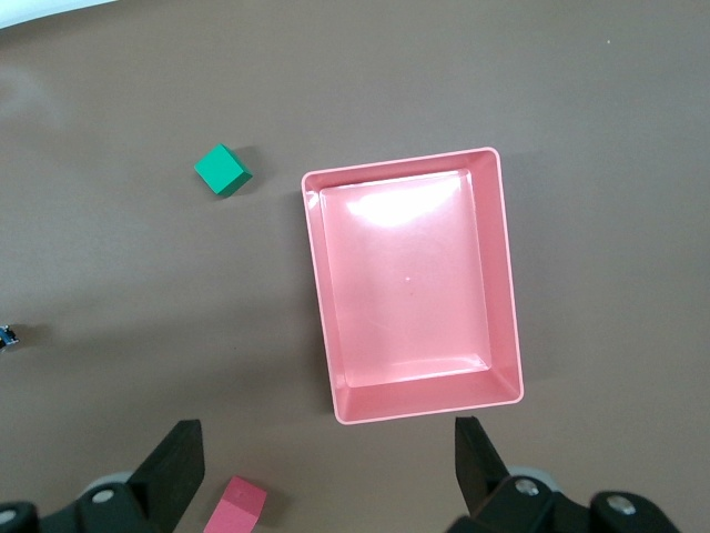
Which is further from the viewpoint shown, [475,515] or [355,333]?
[355,333]

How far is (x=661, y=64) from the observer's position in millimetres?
590

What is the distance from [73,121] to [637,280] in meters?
0.850

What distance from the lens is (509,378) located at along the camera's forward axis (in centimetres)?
57.3

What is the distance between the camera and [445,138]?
606 mm

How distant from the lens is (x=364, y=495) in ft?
2.176

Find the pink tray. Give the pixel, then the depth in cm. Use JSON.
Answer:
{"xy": [408, 287], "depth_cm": 62.7}

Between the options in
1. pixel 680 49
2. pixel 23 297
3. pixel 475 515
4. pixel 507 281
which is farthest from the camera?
pixel 23 297

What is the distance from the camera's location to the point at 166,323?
0.642 meters

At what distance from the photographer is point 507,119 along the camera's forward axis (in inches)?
23.69

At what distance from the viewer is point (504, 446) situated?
2.135 feet

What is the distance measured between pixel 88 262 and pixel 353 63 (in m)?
0.485

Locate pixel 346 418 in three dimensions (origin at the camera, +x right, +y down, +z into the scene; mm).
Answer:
(-14, 195, 559)

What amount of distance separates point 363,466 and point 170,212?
1.576 ft

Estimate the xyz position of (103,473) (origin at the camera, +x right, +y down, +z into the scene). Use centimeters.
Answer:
(-39.9, 32.3, 66.8)

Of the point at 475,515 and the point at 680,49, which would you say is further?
the point at 680,49

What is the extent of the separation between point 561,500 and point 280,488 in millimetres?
652

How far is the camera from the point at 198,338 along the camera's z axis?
0.643m
